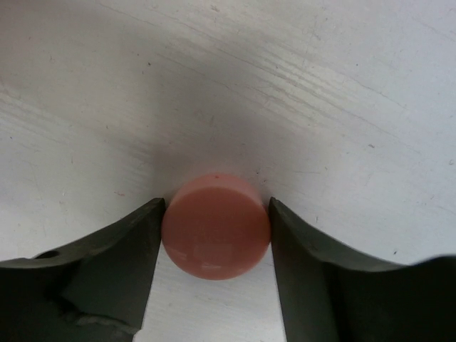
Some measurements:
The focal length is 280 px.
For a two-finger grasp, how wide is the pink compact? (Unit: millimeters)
Width-wise, the pink compact comes in at 52 millimeters.
